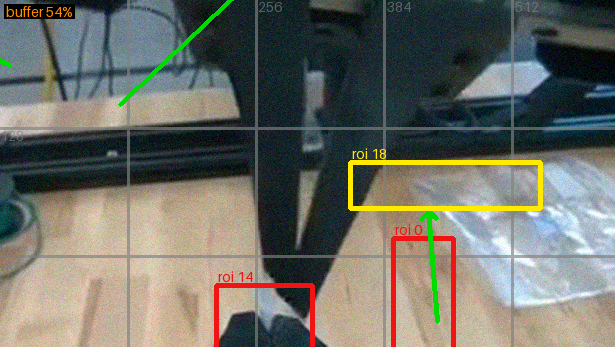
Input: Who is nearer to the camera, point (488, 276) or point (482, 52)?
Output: Should be point (482, 52).
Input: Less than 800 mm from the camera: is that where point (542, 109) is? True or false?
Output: true
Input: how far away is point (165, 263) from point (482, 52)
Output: Close to 368 mm.
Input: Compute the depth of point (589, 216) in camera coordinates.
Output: Approximately 533 mm.
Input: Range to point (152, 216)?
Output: It's roughly 536 mm from the lens.
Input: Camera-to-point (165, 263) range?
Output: That's 484 mm.
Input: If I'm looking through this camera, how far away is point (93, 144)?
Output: About 605 mm.
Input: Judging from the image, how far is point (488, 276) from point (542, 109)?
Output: About 192 mm.
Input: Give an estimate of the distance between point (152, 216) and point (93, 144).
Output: It's about 119 mm.
